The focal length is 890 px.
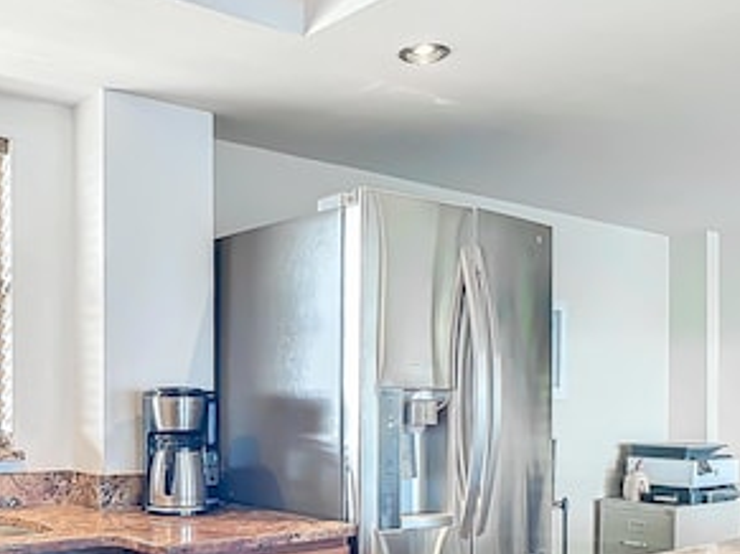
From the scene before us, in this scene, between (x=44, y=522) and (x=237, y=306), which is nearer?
(x=44, y=522)

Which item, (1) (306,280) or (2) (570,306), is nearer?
(1) (306,280)

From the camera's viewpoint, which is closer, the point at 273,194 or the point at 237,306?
the point at 237,306

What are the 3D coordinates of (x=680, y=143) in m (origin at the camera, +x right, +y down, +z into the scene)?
(1.08, -0.45, 3.49)

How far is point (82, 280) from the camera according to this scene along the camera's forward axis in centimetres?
269

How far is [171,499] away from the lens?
2.48 m

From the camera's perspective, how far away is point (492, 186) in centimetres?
415

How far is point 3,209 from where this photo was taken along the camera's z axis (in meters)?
2.65

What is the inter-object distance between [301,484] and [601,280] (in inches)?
111

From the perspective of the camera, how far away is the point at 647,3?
2.23 m

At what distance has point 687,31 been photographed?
2406mm

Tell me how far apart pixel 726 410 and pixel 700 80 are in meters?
2.82

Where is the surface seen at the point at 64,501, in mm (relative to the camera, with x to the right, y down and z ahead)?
(-948, 696, 2595)

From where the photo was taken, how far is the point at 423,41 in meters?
2.41

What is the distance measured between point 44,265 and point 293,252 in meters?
0.78

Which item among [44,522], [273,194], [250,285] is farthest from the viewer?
[273,194]

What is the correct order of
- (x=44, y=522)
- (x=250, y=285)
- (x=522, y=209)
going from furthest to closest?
(x=522, y=209) > (x=250, y=285) > (x=44, y=522)

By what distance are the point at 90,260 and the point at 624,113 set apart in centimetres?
176

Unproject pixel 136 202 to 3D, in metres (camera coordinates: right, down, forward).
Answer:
(-0.73, -0.23, 2.72)

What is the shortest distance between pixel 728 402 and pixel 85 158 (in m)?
3.81

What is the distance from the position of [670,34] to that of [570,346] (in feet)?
7.97

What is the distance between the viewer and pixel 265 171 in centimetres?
342

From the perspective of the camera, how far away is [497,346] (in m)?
2.81
